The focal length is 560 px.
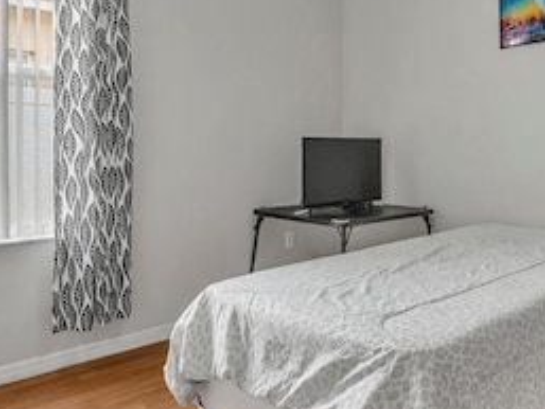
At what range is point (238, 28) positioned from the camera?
361cm

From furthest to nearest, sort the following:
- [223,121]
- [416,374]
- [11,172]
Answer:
[223,121]
[11,172]
[416,374]

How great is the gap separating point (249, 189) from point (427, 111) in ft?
4.24

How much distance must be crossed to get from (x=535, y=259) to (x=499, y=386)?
887mm

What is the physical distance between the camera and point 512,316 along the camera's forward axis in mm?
1676

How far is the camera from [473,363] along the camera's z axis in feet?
4.97

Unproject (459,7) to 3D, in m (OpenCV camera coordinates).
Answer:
(1.20, -1.27, 3.31)

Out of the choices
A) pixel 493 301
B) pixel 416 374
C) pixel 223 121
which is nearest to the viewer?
pixel 416 374

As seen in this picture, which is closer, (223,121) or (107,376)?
(107,376)

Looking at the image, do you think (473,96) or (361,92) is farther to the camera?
(361,92)

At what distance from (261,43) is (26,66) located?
4.54 ft

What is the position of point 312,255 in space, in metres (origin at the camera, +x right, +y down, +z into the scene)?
(0.33, 0.35, 4.10)

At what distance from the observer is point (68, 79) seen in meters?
2.97

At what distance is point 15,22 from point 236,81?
1216mm

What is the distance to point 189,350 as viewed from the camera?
2.17 meters

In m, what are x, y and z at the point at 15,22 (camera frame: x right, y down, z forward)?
(-1.18, -0.90, 2.94)

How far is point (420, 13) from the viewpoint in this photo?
356 centimetres

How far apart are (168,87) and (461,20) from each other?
184 centimetres

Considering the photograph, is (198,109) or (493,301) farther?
(198,109)

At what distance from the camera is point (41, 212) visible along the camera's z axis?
310cm

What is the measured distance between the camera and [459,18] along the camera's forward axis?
332 centimetres

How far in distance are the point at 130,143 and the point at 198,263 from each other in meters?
0.87

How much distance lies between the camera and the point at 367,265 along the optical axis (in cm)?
231
